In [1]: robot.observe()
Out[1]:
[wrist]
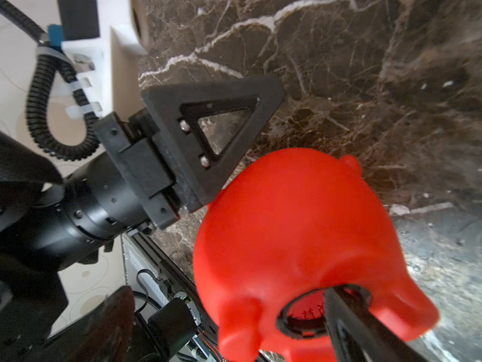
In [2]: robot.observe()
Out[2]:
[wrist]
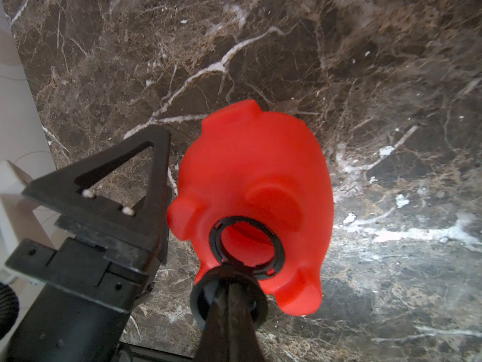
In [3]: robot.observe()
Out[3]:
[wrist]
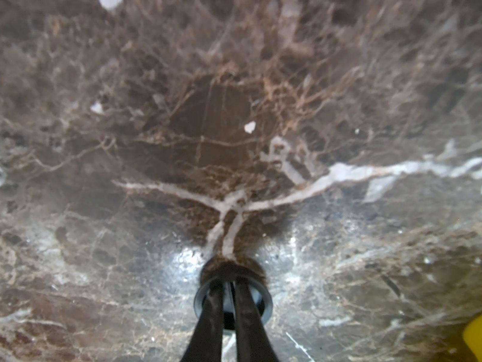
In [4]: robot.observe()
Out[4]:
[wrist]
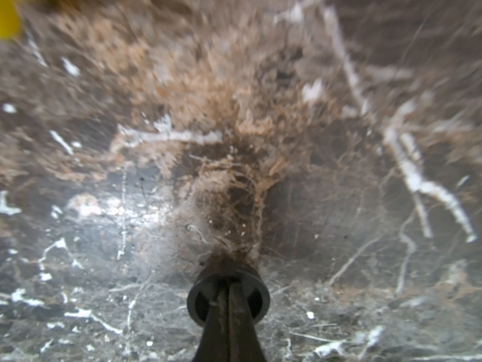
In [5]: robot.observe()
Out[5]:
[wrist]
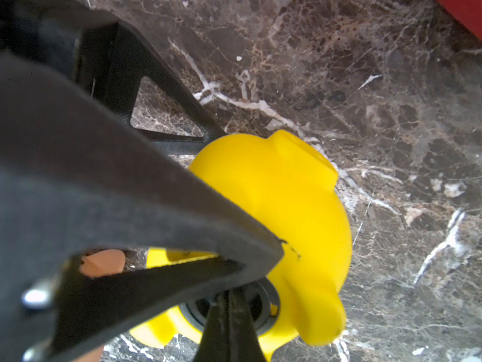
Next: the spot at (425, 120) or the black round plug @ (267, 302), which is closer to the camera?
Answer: the black round plug @ (267, 302)
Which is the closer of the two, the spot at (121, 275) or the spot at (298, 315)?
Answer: the spot at (121, 275)
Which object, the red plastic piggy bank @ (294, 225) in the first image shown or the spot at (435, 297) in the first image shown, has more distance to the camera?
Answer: the spot at (435, 297) in the first image shown
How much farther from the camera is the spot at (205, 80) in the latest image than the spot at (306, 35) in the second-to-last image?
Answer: 0.083 metres
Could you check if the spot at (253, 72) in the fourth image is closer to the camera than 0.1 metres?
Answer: yep
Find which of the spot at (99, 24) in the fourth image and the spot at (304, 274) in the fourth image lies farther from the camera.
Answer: the spot at (304, 274) in the fourth image
